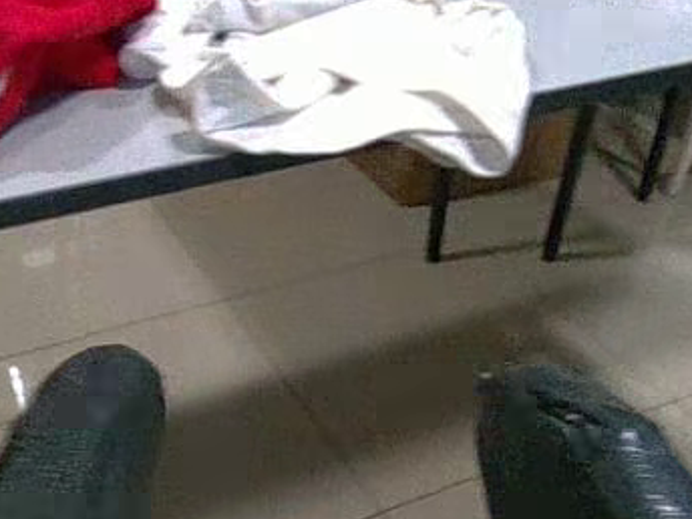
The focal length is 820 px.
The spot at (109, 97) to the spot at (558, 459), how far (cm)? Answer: 42.7
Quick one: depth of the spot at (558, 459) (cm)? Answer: 7.7
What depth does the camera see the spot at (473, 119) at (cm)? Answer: 46.3
